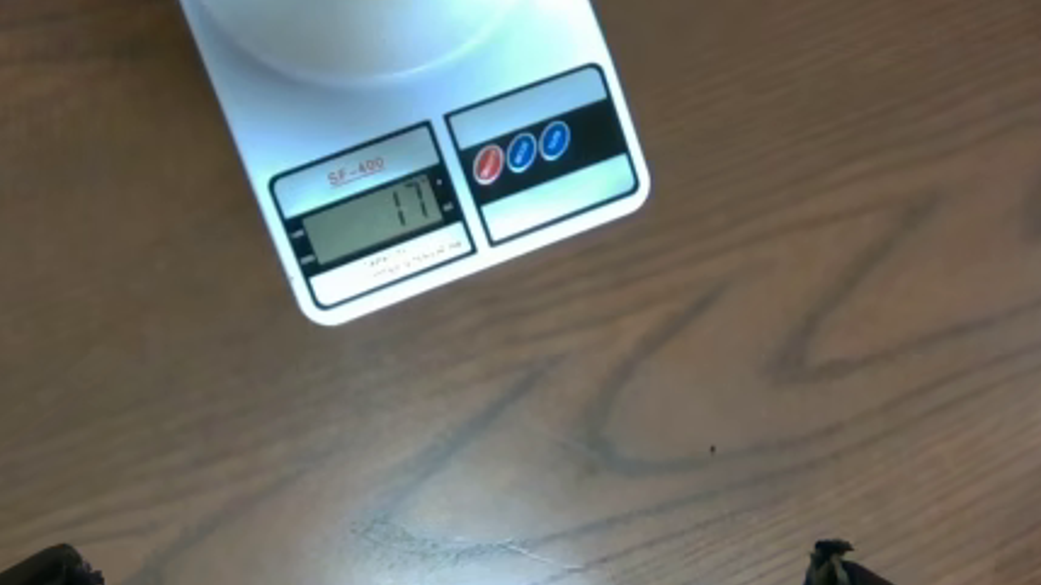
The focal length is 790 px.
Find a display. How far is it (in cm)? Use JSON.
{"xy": [394, 212], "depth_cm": 31.0}
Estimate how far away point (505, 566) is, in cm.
33.0
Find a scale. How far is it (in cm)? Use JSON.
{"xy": [421, 98], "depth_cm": 30.8}
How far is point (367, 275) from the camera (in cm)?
31.1
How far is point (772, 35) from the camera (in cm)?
34.8
